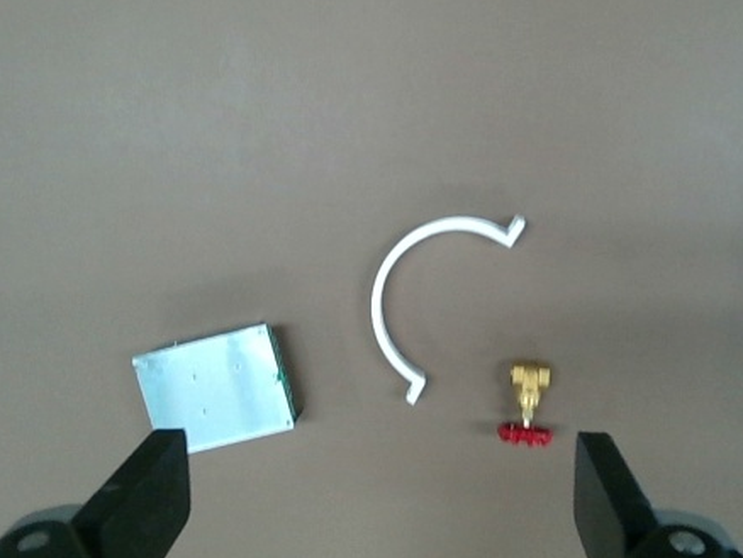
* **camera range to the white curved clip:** 59.5 cm
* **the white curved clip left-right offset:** Right: 8.5 cm
